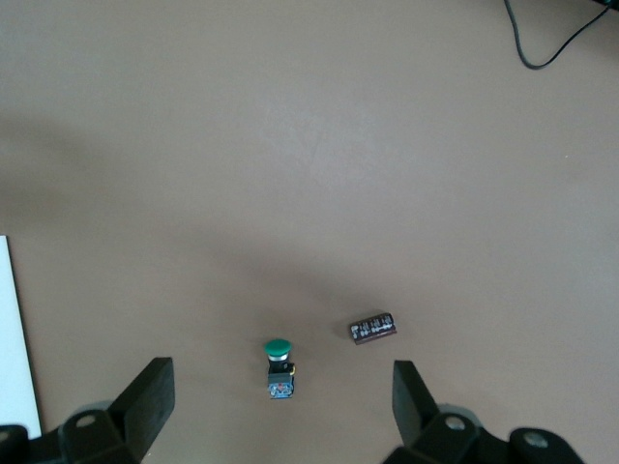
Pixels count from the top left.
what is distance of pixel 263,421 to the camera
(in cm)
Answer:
Roughly 56.9cm from the viewpoint.
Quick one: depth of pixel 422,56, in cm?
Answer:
Pixel 422,56 sits about 51.1cm away.
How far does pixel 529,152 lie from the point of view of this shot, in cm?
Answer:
Approximately 52.1cm.
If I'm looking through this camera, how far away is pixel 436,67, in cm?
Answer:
Somewhere near 51.2cm.
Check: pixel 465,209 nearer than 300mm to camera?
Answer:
No
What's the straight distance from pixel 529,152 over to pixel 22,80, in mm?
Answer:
~720mm
